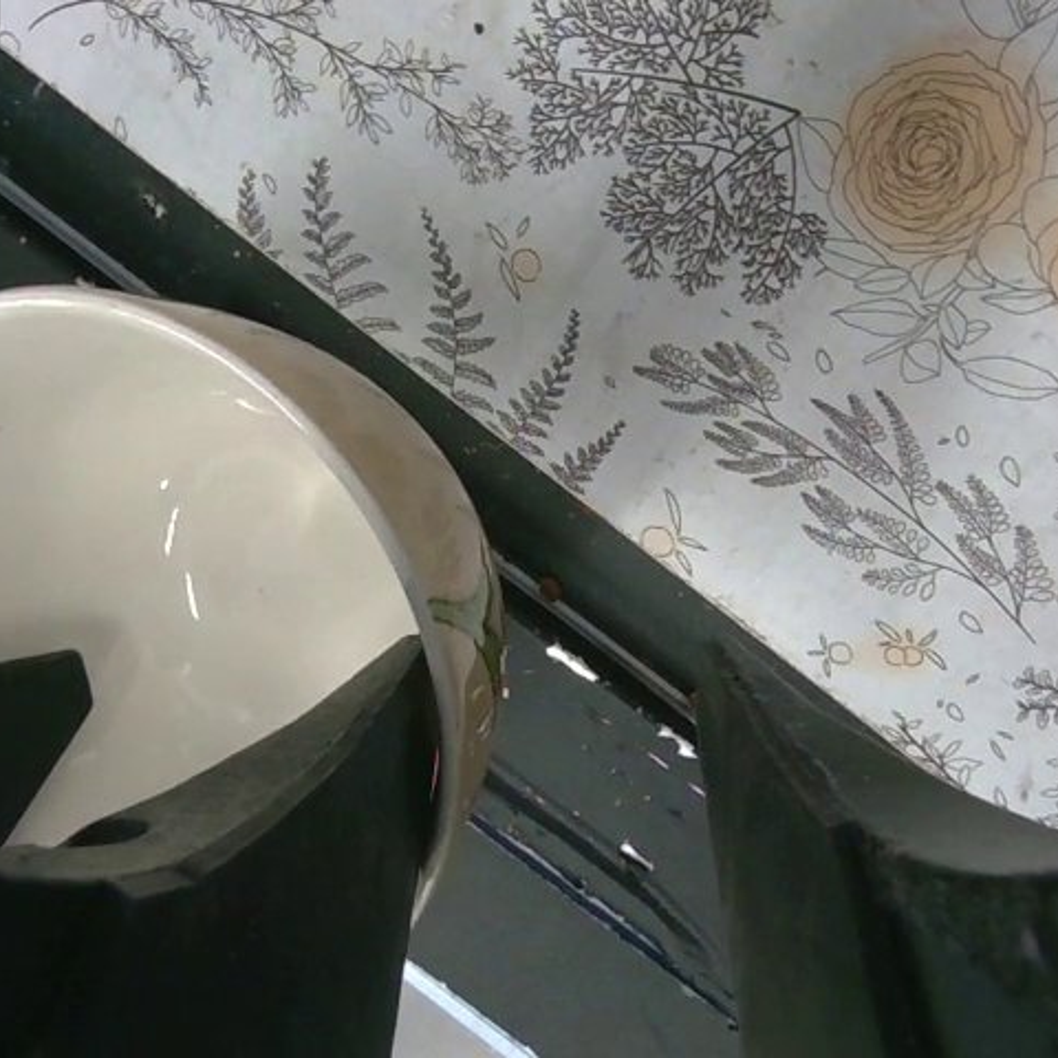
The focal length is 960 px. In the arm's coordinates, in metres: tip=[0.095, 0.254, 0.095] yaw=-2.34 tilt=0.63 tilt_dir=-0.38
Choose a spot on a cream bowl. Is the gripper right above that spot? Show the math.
Cream bowl: pixel (131, 486)
Going straight down, the gripper lands at: (669, 508)
Gap right in the image ~ -0.087 m
Gap up in the image ~ 0.020 m
Image right, in the arm's axes = (cos(yaw), sin(yaw)) = (cos(-2.34), sin(-2.34)) = (-0.696, -0.718)
Image up, in the arm's axes = (-sin(yaw), cos(yaw)) = (0.718, -0.696)
Move = gap right * image right + gap up * image up = -0.087 * (-0.696, -0.718) + 0.020 * (0.718, -0.696) = (0.075, 0.049) m
Goal = tip + move = (0.095, 0.254) + (0.075, 0.049) = (0.170, 0.303) m
Length of the move = sqrt(0.075**2 + 0.049**2) = 0.090 m
Lined up (within 0.02 m)? 0.090 >= 0.02, so no
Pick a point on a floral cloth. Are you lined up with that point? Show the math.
Floral cloth: pixel (968, 303)
Going straight down, the gripper lands at: (669, 508)
Gap right in the image ~ 0.063 m
Gap up in the image ~ 0.050 m
Image right, in the arm's axes = (cos(yaw), sin(yaw)) = (cos(-2.34), sin(-2.34)) = (-0.696, -0.718)
Image up, in the arm's axes = (-sin(yaw), cos(yaw)) = (0.718, -0.696)
Move = gap right * image right + gap up * image up = 0.063 * (-0.696, -0.718) + 0.050 * (0.718, -0.696) = (-0.008, -0.080) m
Goal = tip + move = (0.095, 0.254) + (-0.008, -0.080) = (0.087, 0.174) m
Length of the move = sqrt((-0.008)**2 + (-0.080)**2) = 0.080 m
Lined up (within 0.02 m)? 0.080 >= 0.02, so no
